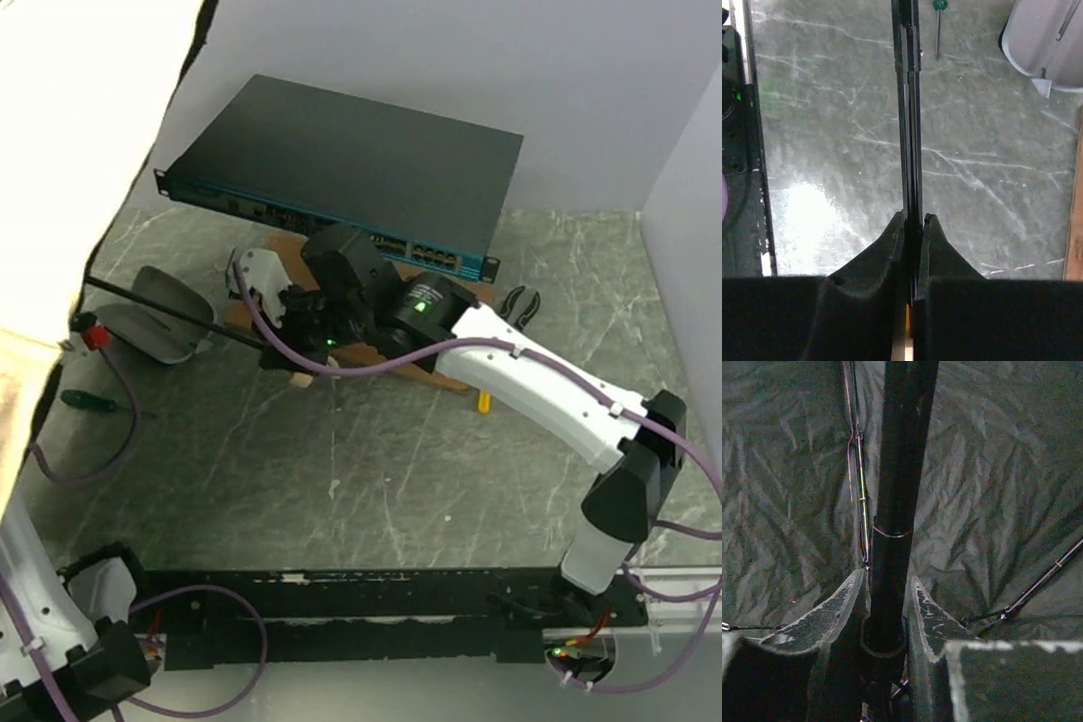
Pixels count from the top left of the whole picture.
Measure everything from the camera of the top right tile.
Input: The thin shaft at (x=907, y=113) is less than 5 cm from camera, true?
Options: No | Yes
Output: No
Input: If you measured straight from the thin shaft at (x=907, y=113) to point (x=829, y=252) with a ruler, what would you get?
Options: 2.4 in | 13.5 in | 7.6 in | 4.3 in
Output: 13.5 in
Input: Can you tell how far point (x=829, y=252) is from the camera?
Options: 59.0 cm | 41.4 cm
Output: 41.4 cm
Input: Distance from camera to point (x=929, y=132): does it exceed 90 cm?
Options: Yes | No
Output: No
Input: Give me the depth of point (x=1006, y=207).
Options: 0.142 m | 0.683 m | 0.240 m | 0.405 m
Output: 0.405 m
